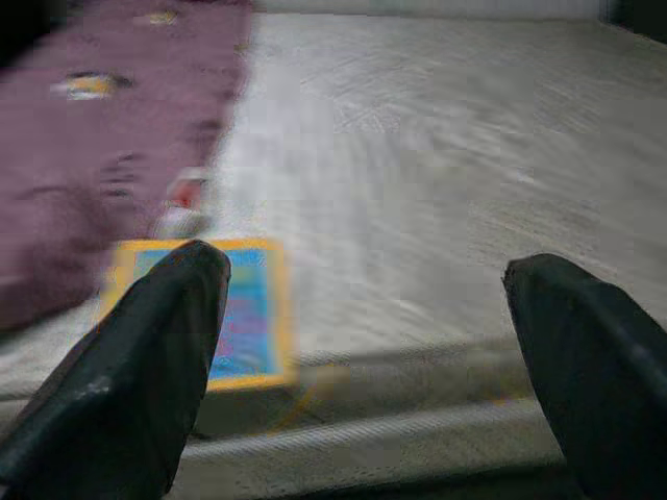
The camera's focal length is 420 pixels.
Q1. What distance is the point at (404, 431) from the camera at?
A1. About 39.9 centimetres.

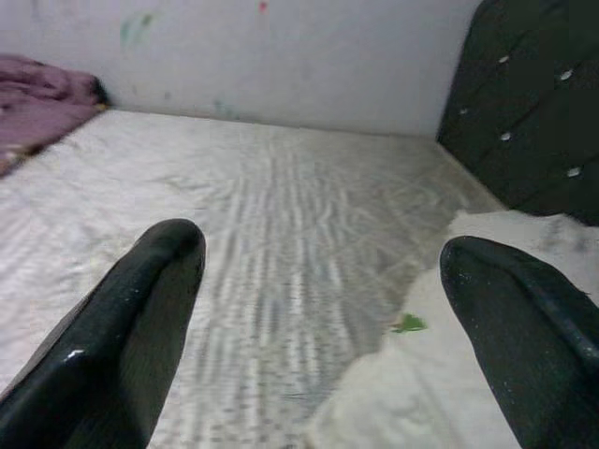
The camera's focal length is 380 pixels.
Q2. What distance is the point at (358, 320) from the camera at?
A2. About 61.6 centimetres.

